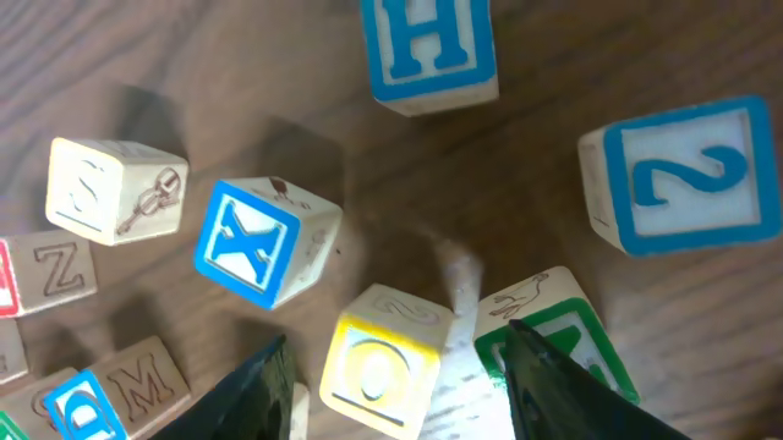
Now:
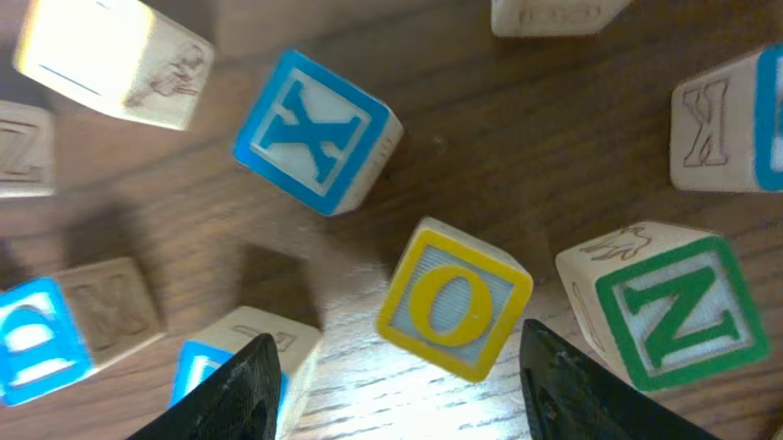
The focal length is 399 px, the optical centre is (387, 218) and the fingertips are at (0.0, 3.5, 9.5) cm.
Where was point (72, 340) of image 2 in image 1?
[111, 416]
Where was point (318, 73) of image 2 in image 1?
[242, 196]
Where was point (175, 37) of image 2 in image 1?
[148, 170]
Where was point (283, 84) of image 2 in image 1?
[219, 208]
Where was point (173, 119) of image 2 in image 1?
[163, 226]
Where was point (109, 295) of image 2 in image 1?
[141, 373]
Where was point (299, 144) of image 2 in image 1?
[238, 253]
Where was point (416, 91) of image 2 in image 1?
[349, 175]
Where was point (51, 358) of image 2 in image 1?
[100, 430]
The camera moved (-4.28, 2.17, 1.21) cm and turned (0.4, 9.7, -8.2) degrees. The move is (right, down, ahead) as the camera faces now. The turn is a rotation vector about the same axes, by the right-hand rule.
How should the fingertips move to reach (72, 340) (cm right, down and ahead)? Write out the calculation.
Same point in image 1: (111, 416)
Lens distortion: small
Without the rotation = (111, 416) rotated by (-0.4, -9.7, 8.2) degrees = (-37, 398)
Disparity in x = -37 - 72 = -109 px
Pixels from centre = -37 - 387 = -424 px
Depth = (focal length * move right - pixels from centre * move ahead) / disparity = (399 * (-4.28) - (-424) * 1.21) / (-109) = (-1707.72 - (-513.04)) / (-109) = -1194.68 / (-109) = 11.0 cm
Right of the camera = (x - centre x) * depth / focal length = (72 - 387) * 11.0 / 399 = -8.7 cm
Down from the camera = (y - centre y) * depth / focal length = (340 - 218) * 11.0 / 399 = 3.4 cm
Offset = (right, down, depth) - fingertips = (-8.7, 3.4, 11.0) - (0.0, 3.5, 9.5) = (-8.7, -0.1, 1.5) cm
If I closed now, would that point be between the fingertips? no
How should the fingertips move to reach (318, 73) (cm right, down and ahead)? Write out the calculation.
Same point in image 1: (242, 196)
Lens distortion: small
Without the rotation = (242, 196) rotated by (-0.4, -9.7, 8.2) degrees = (165, 170)
Disparity in x = 165 - 318 = -153 px
Pixels from centre = 165 - 387 = -222 px
Depth = (focal length * move right - pixels from centre * move ahead) / disparity = (399 * (-4.28) - (-222) * 1.21) / (-153) = (-1707.72 - (-268.62)) / (-153) = -1439.1 / (-153) = 9.4 cm
Right of the camera = (x - centre x) * depth / focal length = (318 - 387) * 9.4 / 399 = -1.6 cm
Down from the camera = (y - centre y) * depth / focal length = (73 - 218) * 9.4 / 399 = -3.4 cm
Offset = (right, down, depth) - fingertips = (-1.6, -3.4, 9.4) - (0.0, 3.5, 9.5) = (-1.6, -6.9, -0.1) cm
If I closed now, would that point be between the fingertips? no
